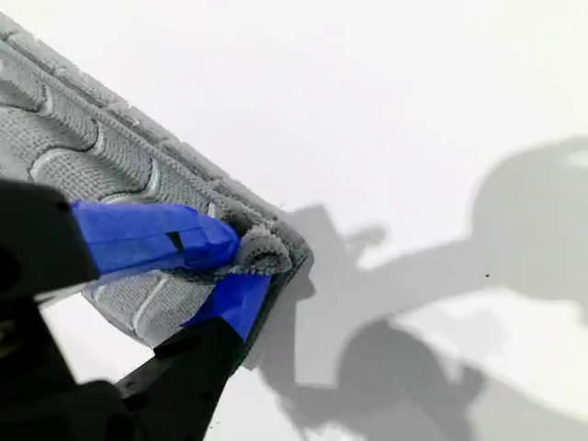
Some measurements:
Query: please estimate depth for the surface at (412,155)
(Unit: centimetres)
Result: 14.3 cm
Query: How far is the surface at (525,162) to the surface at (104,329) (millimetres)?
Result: 205 mm
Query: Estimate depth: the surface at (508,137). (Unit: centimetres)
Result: 13.3 cm
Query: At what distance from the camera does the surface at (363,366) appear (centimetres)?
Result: 17.4 cm
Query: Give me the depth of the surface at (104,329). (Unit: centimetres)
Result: 21.5 cm
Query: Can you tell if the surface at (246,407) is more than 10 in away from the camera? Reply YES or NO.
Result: NO
